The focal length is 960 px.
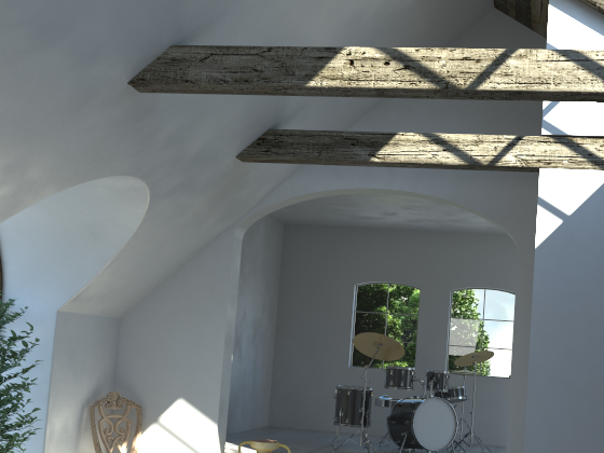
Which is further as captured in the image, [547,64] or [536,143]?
[536,143]

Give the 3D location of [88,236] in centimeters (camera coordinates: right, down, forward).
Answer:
(-167, 9, 767)

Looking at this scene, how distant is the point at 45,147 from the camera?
5.70m

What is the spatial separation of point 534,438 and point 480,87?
2.82m

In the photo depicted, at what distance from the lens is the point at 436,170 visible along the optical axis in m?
8.43

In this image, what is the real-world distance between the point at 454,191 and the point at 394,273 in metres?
5.33

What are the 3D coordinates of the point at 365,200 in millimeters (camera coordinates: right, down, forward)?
(749, -311, 11307)

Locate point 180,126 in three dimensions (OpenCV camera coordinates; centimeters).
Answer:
(-81, -67, 656)

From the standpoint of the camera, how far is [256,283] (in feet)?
42.4

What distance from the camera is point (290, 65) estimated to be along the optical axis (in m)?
5.45

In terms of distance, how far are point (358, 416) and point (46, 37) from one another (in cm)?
729

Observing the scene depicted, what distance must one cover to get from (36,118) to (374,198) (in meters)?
6.22

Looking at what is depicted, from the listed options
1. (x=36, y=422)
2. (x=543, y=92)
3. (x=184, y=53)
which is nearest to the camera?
(x=543, y=92)

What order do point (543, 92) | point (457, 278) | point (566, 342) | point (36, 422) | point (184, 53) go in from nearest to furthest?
point (543, 92) < point (184, 53) < point (566, 342) < point (36, 422) < point (457, 278)

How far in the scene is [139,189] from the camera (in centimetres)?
707

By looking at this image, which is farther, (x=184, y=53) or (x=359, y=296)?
(x=359, y=296)

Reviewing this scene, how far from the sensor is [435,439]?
10.9 m

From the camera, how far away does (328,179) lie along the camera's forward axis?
8674mm

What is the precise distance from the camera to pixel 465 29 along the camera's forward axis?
8507 mm

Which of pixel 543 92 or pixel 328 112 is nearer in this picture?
pixel 543 92

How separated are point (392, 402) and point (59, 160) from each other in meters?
6.91

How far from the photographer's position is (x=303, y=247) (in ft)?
45.9

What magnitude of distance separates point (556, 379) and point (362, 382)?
22.8 ft
